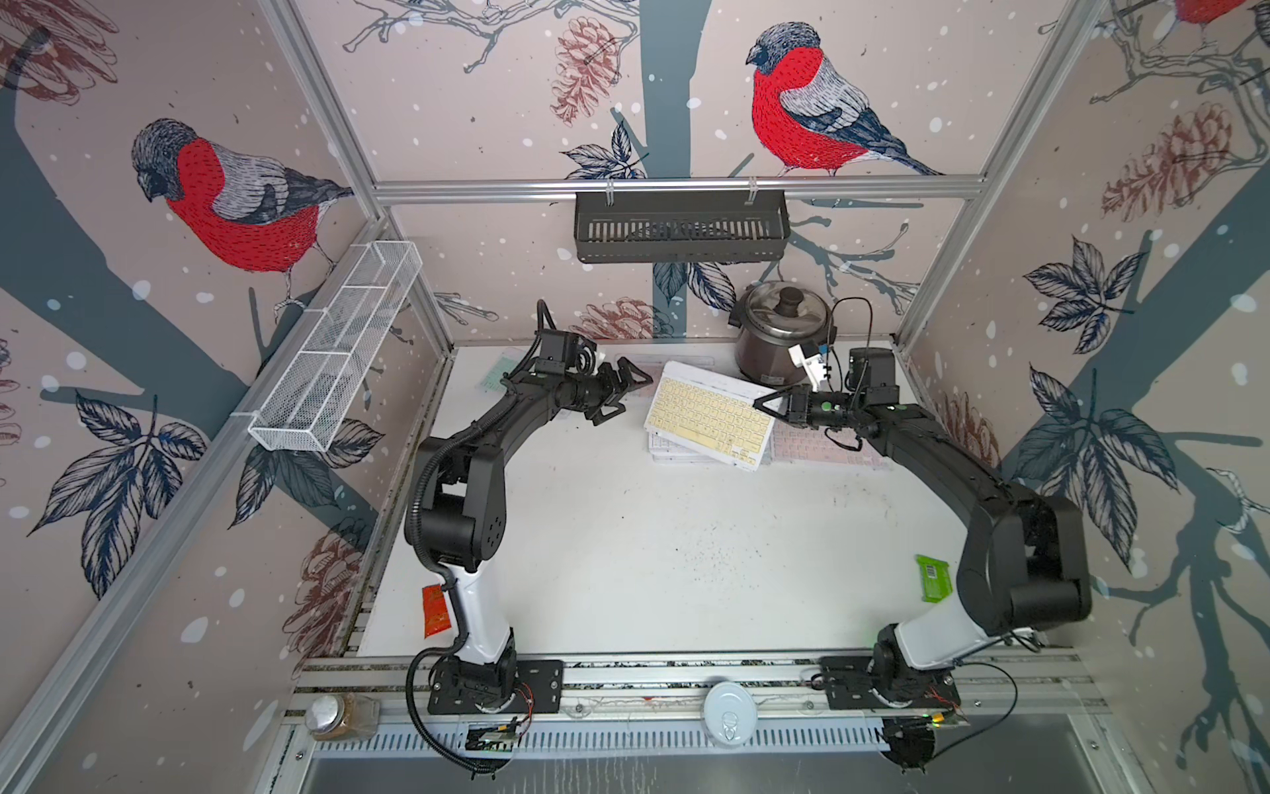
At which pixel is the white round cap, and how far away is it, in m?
(731, 709), 0.680 m
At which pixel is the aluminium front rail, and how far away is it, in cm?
(1070, 688), 74.8 cm
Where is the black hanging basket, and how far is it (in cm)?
(610, 226), 95.5 cm
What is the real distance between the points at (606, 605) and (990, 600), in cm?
57.5
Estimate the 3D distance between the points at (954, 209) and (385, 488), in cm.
132.7
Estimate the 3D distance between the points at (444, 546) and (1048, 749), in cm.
90.2
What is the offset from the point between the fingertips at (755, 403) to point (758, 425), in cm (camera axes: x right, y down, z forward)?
0.2, 3.7, -1.1
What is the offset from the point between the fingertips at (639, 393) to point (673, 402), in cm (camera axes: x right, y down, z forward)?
6.5, 1.8, 0.3
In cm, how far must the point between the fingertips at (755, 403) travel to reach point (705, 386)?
10.4
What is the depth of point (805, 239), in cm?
106.5
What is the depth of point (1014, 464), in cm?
88.3
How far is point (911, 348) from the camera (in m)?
1.256
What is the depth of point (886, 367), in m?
0.703
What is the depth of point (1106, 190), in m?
0.682
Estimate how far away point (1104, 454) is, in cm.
69.8
